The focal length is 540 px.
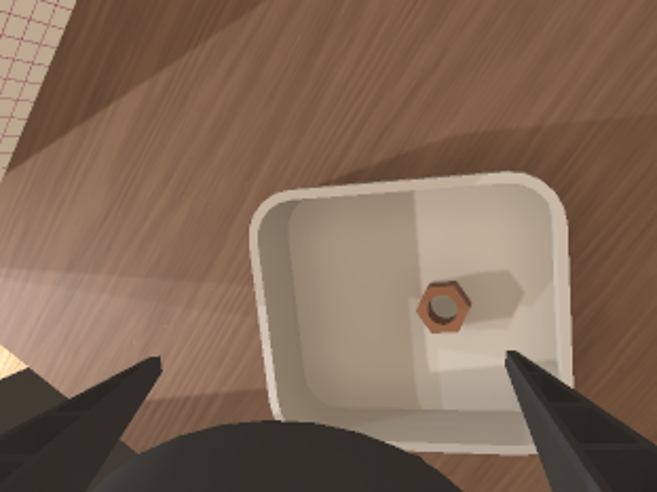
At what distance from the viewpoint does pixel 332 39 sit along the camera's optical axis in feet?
1.484

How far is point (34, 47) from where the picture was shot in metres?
0.653

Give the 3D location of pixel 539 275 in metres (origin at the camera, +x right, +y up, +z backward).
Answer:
(0.172, -0.024, -0.421)

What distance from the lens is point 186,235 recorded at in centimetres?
52.8

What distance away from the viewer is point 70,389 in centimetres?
60.4

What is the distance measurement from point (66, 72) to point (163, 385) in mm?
312

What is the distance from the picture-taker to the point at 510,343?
1.433ft

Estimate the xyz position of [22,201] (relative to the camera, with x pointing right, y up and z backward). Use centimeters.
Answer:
(-30.2, 4.4, -58.5)

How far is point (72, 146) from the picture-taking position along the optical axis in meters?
0.554

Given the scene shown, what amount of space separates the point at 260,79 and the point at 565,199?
27.3 cm

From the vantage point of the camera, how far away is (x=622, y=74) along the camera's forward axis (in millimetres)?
382

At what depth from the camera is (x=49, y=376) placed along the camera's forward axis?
24.04 inches

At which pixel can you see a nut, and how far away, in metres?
(438, 319), 0.444 metres

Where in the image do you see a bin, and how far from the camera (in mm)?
(374,288), 470 mm
